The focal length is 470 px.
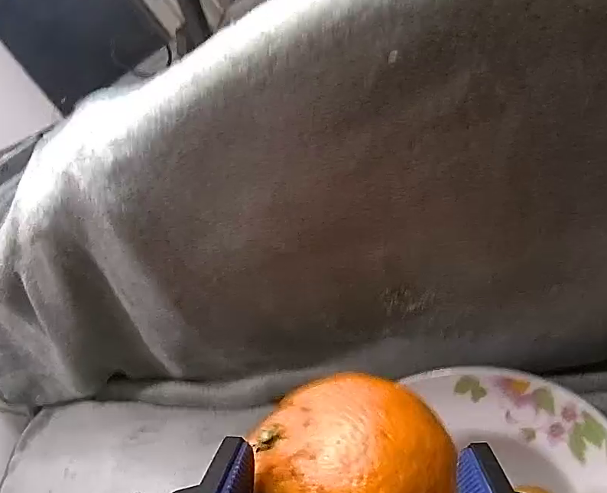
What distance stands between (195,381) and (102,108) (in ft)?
0.718

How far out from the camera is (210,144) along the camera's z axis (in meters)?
0.169

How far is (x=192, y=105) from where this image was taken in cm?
16.4

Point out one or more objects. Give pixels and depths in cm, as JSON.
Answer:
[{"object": "large orange", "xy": [355, 476], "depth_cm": 9.6}, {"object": "white floral plate", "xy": [599, 461], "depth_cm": 13.4}]

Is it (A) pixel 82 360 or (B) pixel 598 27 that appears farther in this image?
(A) pixel 82 360

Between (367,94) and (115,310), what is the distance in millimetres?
241

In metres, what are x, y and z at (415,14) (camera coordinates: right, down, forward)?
(0.028, -0.064, 0.115)

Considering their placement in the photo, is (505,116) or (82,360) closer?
(505,116)

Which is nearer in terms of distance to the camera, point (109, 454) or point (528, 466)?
point (528, 466)

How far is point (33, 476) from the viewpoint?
1.360ft

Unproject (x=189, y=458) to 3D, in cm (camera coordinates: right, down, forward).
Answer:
(-8.2, 14.4, 29.8)

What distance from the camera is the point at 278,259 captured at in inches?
7.89

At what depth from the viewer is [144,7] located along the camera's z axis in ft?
2.902

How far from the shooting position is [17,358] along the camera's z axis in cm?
43.8

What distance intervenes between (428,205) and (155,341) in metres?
0.225

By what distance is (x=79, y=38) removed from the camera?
0.795m

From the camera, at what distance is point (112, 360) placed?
36.6 centimetres

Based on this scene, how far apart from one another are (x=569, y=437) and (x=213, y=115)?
179 mm
